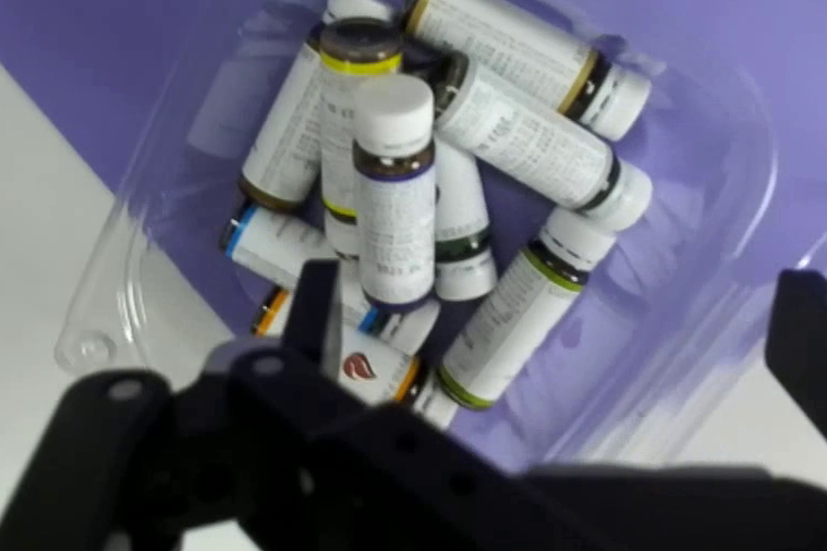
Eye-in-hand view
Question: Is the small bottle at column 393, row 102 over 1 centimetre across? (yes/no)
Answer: yes

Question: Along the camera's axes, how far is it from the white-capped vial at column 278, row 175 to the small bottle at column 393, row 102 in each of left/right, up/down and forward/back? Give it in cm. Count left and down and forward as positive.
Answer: -3.9, -1.8, -5.0

